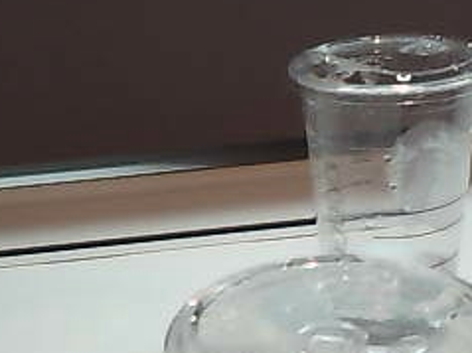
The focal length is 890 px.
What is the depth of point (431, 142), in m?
0.400
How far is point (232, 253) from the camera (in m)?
0.589
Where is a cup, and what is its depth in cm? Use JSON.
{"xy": [388, 99], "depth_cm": 38.7}
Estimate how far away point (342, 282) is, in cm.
25.9
